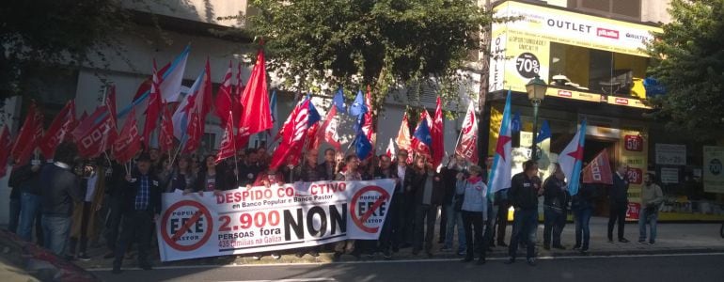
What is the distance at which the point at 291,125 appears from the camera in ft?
32.5

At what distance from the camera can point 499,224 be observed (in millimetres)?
11414

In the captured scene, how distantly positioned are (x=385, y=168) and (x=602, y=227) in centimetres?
872

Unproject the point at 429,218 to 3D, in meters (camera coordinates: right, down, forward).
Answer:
(1.20, 1.38, 10.30)

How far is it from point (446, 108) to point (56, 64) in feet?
30.9

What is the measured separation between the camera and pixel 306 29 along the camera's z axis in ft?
35.7

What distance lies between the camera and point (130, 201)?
8234 mm

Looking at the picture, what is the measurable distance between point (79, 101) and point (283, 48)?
5.56m

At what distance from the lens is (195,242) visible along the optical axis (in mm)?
8992

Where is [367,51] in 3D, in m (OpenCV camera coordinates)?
(0.10, -1.73, 11.17)

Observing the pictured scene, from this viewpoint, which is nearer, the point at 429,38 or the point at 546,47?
the point at 429,38

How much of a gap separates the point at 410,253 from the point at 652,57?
1026 cm

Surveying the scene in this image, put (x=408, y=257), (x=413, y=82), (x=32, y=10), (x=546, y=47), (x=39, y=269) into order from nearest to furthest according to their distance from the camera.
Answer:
1. (x=39, y=269)
2. (x=32, y=10)
3. (x=408, y=257)
4. (x=413, y=82)
5. (x=546, y=47)

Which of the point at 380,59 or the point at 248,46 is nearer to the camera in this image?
the point at 380,59

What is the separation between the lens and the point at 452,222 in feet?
34.6

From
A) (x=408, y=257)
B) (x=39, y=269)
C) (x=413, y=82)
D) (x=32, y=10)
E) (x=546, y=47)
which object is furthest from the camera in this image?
(x=546, y=47)

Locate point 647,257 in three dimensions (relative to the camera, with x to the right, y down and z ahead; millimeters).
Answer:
(5479, 2229, 11109)

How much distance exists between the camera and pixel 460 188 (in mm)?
10211

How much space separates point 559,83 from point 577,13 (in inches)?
85.6

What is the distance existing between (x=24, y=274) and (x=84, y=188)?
662 cm

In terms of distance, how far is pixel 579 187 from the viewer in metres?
11.8

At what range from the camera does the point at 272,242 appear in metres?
9.38

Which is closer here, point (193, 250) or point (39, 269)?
point (39, 269)
